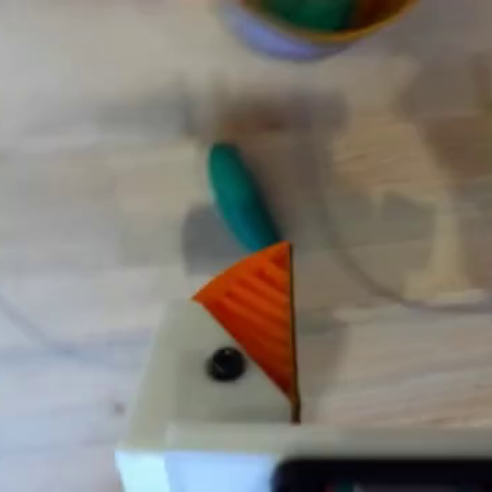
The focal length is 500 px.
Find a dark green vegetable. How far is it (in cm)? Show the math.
Location: (242, 198)
Endpoints: (216, 206), (258, 186)
Apparent size = sqrt((258 - 216)**2 + (206 - 186)**2) = 47 px
Actual size ~ 3.1 cm
Distance from the camera = focal length * actual size / apparent size = 500 * 3.1 / 47 = 33.0 cm
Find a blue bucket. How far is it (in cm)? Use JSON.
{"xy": [313, 37], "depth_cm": 26.0}
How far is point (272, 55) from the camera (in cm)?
35.0
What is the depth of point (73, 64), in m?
0.333
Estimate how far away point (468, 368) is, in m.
0.415
